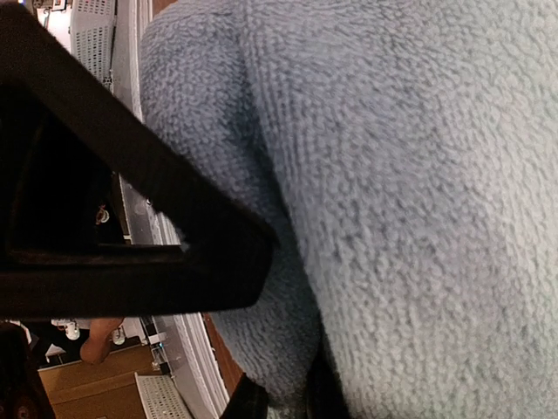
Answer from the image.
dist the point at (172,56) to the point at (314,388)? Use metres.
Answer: That's roughly 0.091 m.
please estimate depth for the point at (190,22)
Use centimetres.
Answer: I'd say 5.9 cm.
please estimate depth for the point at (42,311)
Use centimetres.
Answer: 4.1 cm from the camera.
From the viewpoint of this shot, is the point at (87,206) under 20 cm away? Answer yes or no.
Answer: yes
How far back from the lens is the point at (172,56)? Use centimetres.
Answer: 6.0 cm.
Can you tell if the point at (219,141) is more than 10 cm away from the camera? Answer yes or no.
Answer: no
